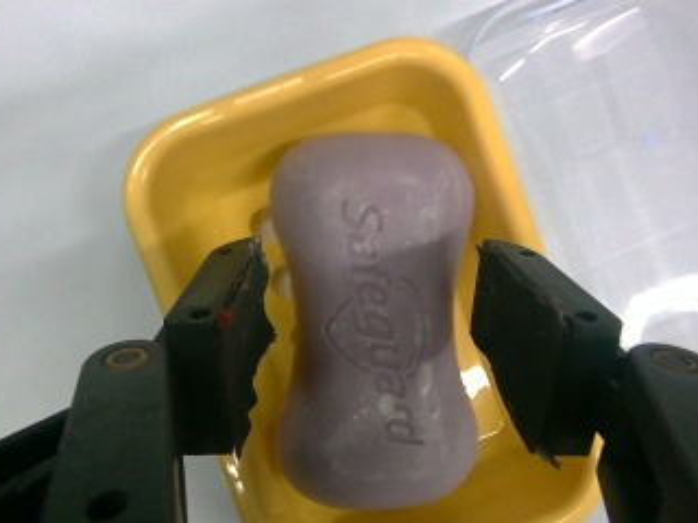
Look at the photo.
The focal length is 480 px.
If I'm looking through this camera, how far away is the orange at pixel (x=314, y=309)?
orange not visible

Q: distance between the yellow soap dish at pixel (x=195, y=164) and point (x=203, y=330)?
2.7 inches

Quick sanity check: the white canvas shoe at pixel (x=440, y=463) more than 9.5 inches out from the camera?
not in view

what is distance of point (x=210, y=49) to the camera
5.7 inches

